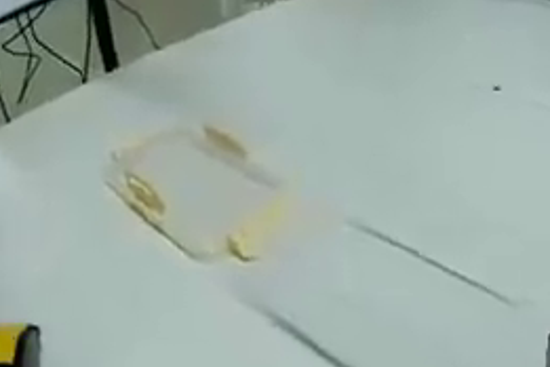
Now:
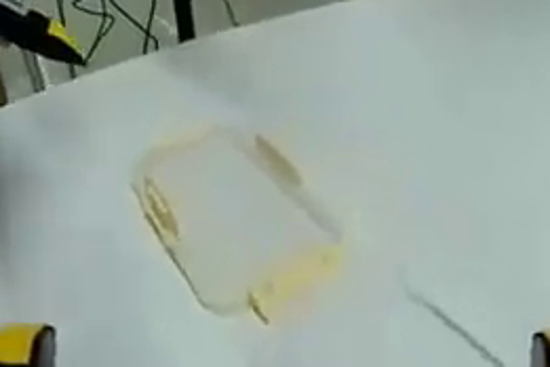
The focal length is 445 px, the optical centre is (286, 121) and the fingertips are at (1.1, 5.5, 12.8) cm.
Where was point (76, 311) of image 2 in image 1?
[89, 284]
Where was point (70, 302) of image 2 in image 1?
[81, 279]
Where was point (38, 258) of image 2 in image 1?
[38, 255]
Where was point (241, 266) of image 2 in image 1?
[217, 224]
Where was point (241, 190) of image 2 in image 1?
[204, 171]
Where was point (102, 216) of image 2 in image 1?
[88, 211]
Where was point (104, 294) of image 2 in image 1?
[109, 267]
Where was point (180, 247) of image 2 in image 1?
[164, 220]
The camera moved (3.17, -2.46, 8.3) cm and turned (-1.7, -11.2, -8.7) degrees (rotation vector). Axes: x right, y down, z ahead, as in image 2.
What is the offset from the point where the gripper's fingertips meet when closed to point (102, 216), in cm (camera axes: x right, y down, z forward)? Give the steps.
In image 1: (88, 211)
Lens distortion: large, but it has little effect on this depth
Corrected for the turn = (88, 211) rotated by (1.7, 11.2, 8.7) degrees = (176, 169)
Parallax in x = 176 - 102 = 74 px
Pixels from centre = 176 - 286 = -110 px
Depth = (focal length · move right - pixels from centre · move ahead) / parallax = (445 · 3.17 - (-110) · 8.3) / 74 = (1410.65 - (-913)) / 74 = 2323.65 / 74 = 31.4 cm
Right of the camera ≈ -14.1 cm
Down from the camera ≈ 7.2 cm
From the fingertips = (right, down, depth) - fingertips = (-14.1, 7.2, 31.4) - (1.1, 5.5, 12.8) = (-15.2, 1.7, 18.6) cm
Would the fingertips close on that exact spot? no
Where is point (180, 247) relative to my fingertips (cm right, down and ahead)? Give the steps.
In image 1: (164, 220)
Lens distortion: small
Corrected for the turn = (164, 220) rotated by (1.7, 11.2, 8.7) degrees = (242, 191)
Parallax in x = 242 - 180 = 62 px
Pixels from centre = 242 - 286 = -44 px
Depth = (focal length · move right - pixels from centre · move ahead) / parallax = (445 · 3.17 - (-44) · 8.3) / 62 = (1410.65 - (-365.2)) / 62 = 1775.85 / 62 = 28.6 cm
Right of the camera ≈ -7.2 cm
Down from the camera ≈ 8.5 cm
From the fingertips = (right, down, depth) - fingertips = (-7.2, 8.5, 28.6) - (1.1, 5.5, 12.8) = (-8.3, 3.0, 15.8) cm
Would the fingertips close on that exact spot? no
